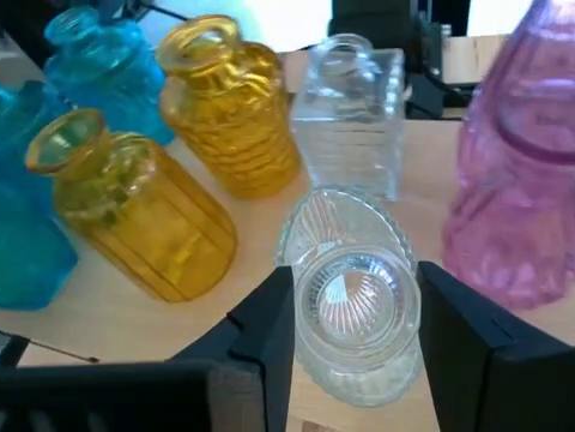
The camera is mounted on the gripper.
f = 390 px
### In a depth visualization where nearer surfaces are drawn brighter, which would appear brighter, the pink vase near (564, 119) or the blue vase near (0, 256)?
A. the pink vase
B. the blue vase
A

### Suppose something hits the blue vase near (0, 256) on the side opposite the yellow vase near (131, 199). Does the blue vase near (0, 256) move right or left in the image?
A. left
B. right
B

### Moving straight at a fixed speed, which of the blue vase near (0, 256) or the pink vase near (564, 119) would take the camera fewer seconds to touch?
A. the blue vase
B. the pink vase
B

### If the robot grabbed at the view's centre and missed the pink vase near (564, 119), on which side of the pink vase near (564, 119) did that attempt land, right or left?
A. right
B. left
B

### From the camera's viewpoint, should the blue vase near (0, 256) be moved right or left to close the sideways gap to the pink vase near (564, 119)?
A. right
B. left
A

